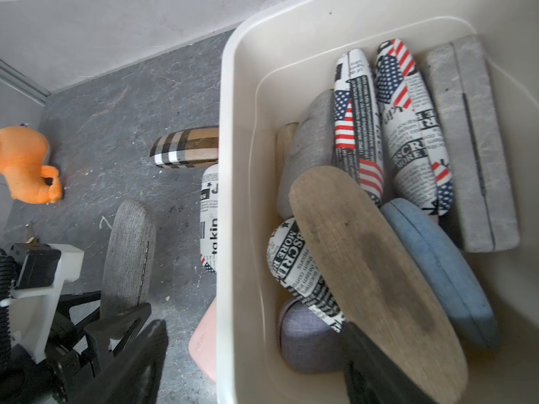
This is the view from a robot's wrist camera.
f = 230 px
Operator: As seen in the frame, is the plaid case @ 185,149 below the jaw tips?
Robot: No.
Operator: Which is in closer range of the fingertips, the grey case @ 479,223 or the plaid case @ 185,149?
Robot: The grey case.
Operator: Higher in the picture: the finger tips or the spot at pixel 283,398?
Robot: The finger tips.
